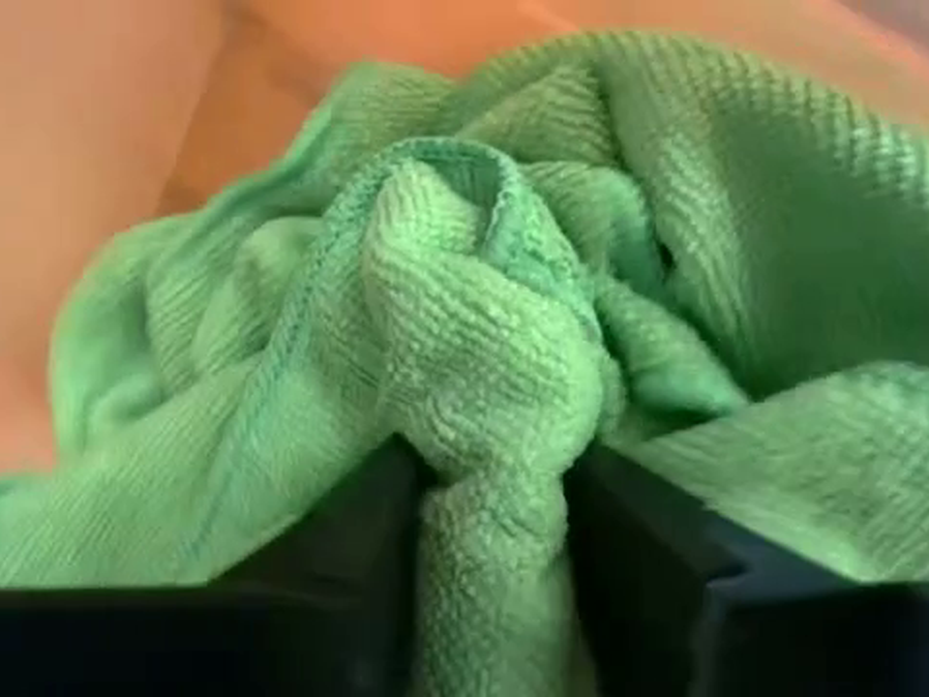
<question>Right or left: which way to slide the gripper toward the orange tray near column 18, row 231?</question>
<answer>Left</answer>
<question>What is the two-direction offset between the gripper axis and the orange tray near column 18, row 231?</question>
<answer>Left by 13.5 centimetres, then up by 2.3 centimetres</answer>
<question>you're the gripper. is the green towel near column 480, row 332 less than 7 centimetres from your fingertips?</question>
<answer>Yes</answer>
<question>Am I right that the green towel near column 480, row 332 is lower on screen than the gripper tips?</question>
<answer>No</answer>
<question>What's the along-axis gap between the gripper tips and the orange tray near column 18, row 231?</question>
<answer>9.4 centimetres</answer>
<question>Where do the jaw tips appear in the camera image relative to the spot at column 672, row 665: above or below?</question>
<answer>Above</answer>
